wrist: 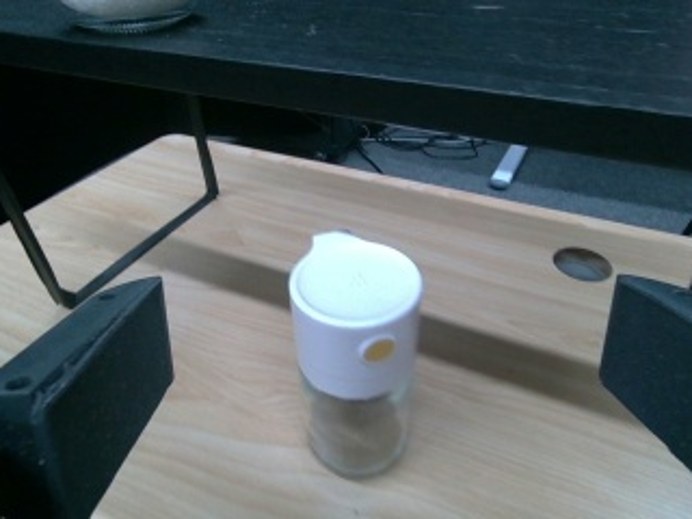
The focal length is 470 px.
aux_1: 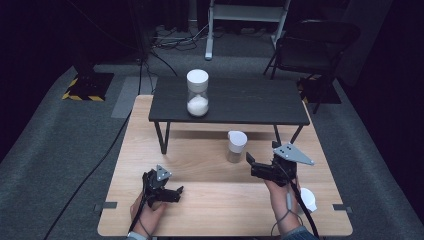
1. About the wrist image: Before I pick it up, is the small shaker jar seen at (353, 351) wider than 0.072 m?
No.
